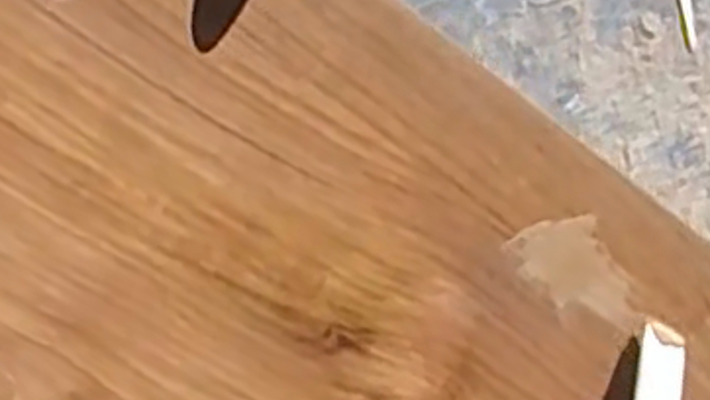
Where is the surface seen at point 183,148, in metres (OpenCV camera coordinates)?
(-0.051, -0.015, 0.350)

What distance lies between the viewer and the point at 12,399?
357 millimetres

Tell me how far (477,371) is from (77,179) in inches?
5.78

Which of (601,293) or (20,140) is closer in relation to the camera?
(20,140)

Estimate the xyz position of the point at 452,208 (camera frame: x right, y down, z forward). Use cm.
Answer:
(3.2, 0.3, 37.6)

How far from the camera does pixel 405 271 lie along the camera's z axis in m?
0.377

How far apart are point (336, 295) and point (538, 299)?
71 mm

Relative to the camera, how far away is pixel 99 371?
1.183ft

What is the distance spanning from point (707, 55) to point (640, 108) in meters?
0.043

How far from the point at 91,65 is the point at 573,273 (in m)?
0.172

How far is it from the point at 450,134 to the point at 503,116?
0.062 feet

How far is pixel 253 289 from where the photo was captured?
0.366 meters

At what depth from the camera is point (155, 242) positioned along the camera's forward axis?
355 mm

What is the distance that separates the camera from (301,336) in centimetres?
37.5

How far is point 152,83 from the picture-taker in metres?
0.343

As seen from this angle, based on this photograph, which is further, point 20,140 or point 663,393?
point 663,393

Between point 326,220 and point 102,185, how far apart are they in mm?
69

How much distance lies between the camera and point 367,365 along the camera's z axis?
382mm

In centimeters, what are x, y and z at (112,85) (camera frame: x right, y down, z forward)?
(-6.9, -3.3, 34.1)

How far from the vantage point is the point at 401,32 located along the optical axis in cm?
35.8

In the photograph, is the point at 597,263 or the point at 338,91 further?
the point at 597,263
